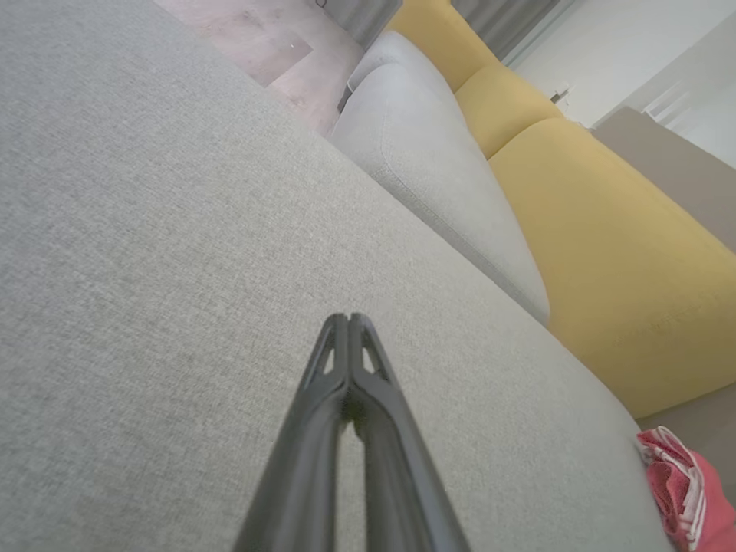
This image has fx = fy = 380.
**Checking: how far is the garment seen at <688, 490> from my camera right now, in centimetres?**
It's roughly 44.8 cm from the lens.

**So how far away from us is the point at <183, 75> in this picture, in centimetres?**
Roughly 29.0 cm from the viewpoint.

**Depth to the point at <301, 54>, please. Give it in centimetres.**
Roughly 196.4 cm.

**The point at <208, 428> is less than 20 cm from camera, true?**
yes

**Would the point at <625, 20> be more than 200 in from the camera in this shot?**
no

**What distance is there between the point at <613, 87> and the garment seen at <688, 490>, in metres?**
About 2.040 m apart.

